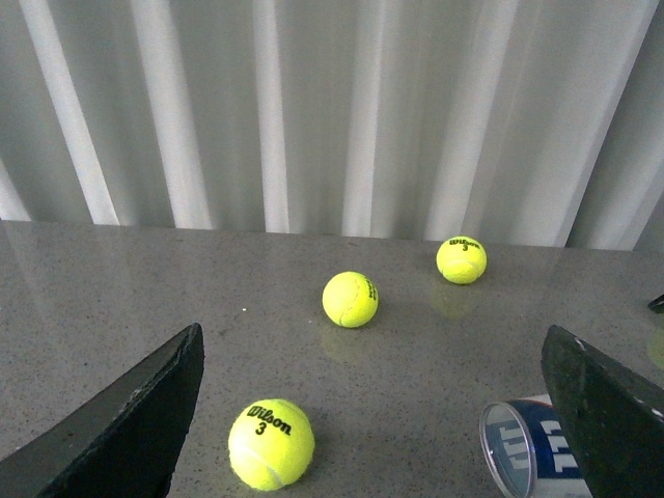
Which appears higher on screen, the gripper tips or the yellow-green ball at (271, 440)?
the gripper tips
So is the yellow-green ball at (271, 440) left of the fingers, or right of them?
left
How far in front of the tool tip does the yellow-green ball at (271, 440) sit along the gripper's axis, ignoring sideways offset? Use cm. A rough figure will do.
12
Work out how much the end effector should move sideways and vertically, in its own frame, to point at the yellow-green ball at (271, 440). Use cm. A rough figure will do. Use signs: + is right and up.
(-5, -21)
